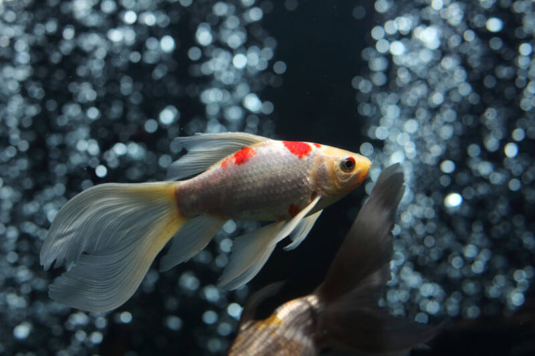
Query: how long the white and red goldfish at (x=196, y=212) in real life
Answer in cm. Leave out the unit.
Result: 13.5
